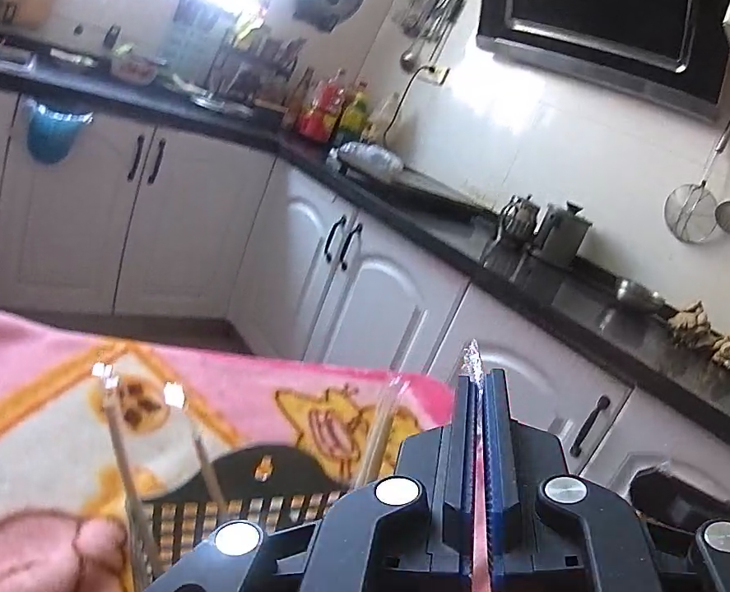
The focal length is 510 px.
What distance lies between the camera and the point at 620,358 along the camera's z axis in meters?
0.746

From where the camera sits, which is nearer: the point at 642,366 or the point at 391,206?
the point at 642,366

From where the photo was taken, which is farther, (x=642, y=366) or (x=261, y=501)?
(x=642, y=366)

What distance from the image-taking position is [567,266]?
51.52 inches

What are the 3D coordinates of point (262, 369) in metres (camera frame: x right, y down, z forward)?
(-0.138, 0.097, 0.664)

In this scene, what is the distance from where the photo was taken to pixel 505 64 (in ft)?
5.215

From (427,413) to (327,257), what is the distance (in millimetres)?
696

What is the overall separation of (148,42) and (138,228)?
0.738 metres

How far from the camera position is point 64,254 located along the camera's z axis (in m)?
1.254

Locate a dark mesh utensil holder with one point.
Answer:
(229, 477)

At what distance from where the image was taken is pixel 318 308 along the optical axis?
4.433ft

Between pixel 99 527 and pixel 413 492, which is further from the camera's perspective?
pixel 99 527

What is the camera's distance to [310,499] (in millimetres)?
326

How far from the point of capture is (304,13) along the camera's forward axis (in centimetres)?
181.4

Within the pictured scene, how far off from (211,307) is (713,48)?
66.28 inches

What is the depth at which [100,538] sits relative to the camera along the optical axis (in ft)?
1.052

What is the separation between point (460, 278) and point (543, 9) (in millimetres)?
971

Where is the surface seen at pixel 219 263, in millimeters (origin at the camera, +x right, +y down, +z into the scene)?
(-473, -99, 1591)
